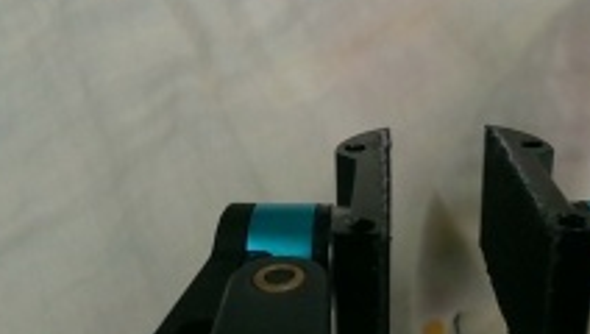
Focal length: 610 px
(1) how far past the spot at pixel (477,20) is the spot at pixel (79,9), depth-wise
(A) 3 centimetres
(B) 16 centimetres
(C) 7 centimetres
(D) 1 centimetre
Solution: A
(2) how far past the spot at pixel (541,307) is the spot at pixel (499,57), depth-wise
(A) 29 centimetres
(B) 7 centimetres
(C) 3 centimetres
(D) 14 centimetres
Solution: B
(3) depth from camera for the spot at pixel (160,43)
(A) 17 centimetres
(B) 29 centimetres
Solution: A
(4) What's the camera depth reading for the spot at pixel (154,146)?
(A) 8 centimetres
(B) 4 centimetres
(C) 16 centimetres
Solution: C
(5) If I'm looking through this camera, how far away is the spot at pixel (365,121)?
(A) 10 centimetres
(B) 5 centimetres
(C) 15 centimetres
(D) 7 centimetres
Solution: C
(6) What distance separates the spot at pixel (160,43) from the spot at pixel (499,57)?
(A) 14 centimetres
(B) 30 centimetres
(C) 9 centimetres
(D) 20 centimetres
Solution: C
